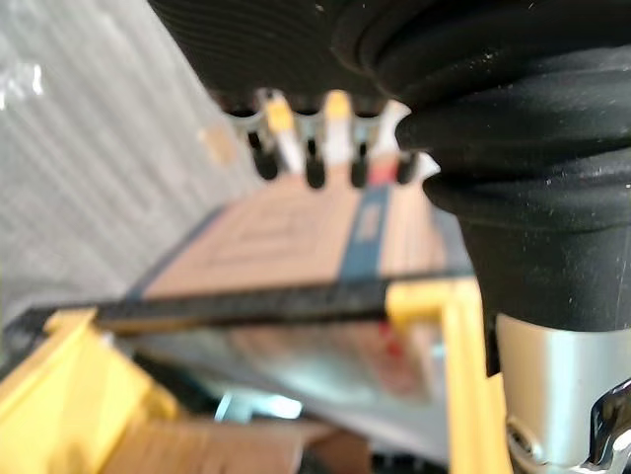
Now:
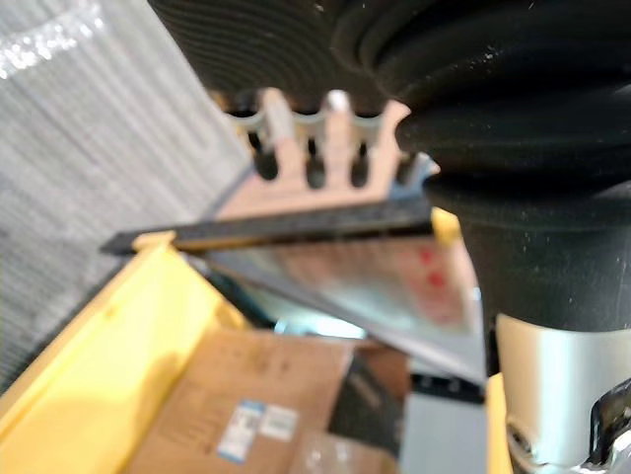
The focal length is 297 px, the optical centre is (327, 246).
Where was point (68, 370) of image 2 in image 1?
out of view
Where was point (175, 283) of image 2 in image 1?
[93, 373]
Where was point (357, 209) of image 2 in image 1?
[304, 289]
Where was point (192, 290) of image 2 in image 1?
[115, 380]
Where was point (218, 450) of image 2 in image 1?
out of view
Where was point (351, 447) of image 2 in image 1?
out of view
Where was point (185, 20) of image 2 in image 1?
on the gripper
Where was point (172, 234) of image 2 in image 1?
[94, 311]
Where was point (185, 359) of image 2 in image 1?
[100, 469]
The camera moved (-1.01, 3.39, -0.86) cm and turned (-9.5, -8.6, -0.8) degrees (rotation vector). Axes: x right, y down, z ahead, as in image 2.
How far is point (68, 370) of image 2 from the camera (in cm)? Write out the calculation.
In image 1: out of view, so can't triangulate
Depth by eye ≈ 33.9 cm
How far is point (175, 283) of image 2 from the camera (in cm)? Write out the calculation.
In image 1: (93, 373)
Lens distortion: small
Corrected for the turn = (93, 373) rotated by (9.5, 8.6, 0.8) degrees = (166, 307)
Shift in y = 307 − 283 = 24 px
Pixels from centre = 307 − 246 = 61 px
Depth = (focal length × move down − pixels from centre × move ahead) / shift = (297 × 3.39 − 61 × (-0.86)) / 24 = (1006.83 − (-52.46)) / 24 = 1059.29 / 24 = 44.1 cm
